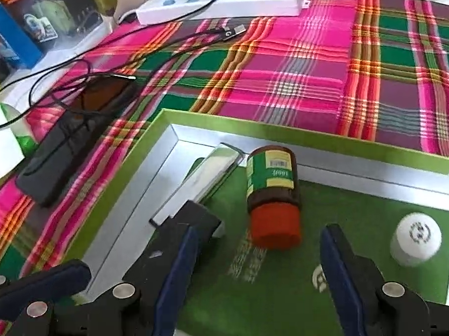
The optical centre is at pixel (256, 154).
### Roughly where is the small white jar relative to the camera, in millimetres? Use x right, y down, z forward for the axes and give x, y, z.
86, 43, 141

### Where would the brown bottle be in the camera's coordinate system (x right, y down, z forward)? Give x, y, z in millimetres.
10, 24, 160

